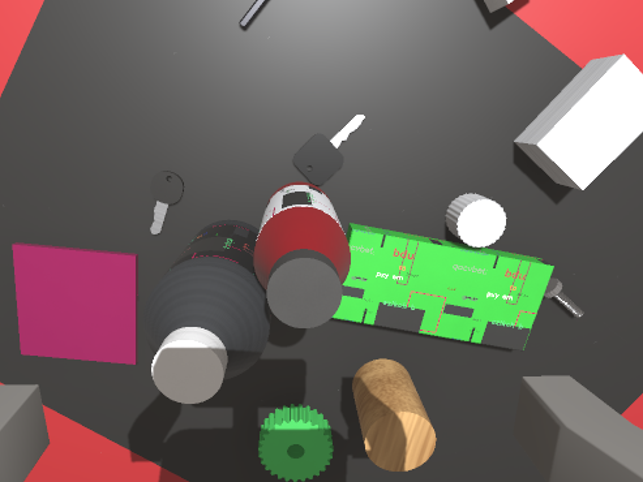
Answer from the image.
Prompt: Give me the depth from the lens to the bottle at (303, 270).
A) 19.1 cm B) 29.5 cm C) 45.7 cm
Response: A

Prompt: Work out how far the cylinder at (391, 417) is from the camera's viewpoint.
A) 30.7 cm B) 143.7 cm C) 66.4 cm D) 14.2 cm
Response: A

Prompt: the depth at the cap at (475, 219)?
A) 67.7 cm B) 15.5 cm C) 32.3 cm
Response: C

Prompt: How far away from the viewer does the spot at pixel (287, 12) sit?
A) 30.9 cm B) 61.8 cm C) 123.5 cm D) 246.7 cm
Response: A

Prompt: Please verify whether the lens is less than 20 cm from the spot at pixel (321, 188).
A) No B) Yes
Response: A

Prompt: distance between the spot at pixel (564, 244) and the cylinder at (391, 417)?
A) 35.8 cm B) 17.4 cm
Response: B

